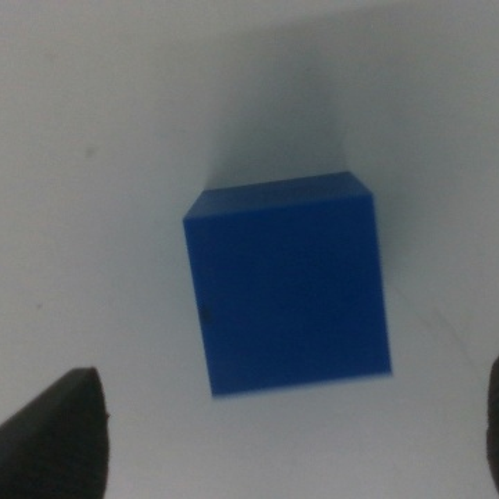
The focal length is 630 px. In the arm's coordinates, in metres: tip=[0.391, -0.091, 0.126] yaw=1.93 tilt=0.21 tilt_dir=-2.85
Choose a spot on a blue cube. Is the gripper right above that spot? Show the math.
Blue cube: pixel (286, 284)
Going straight down, the gripper lands at: (299, 329)
Error right in the picture ≈ -0.003 m
Error up in the picture ≈ 0.012 m
Picture right, in the arm's axes = (cos(yaw), sin(yaw)) = (cos(1.93), sin(1.93)) = (-0.352, 0.936)
Picture up, in the arm's axes = (-sin(yaw), cos(yaw)) = (-0.936, -0.352)
Move = error right * picture right + error up * picture up = -0.003 * (-0.352, 0.936) + 0.012 * (-0.936, -0.352) = (-0.010, -0.007) m
Target = tip + move = (0.391, -0.091) + (-0.010, -0.007) = (0.381, -0.098) m
Length of the move = sqrt((-0.010)^2 + (-0.007)^2) = 0.012 m
Lined up (within 0.02 m)? 0.012 < 0.02, so yes
